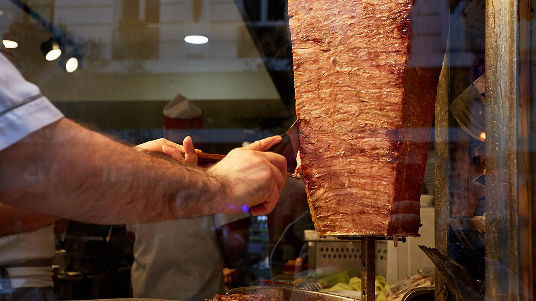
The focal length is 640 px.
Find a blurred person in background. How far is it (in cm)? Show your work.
Location: (185, 240)
Edges: (185, 98), (185, 299)
Size in the image = 299 - 98 = 201 px
Physical size: about 92.0 cm
Distance from the camera = focal length * physical size / size in the image = 640 * 92.0 / 201 = 292.9 cm
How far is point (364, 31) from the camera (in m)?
1.704
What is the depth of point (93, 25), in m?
1.782
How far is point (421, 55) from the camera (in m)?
1.738
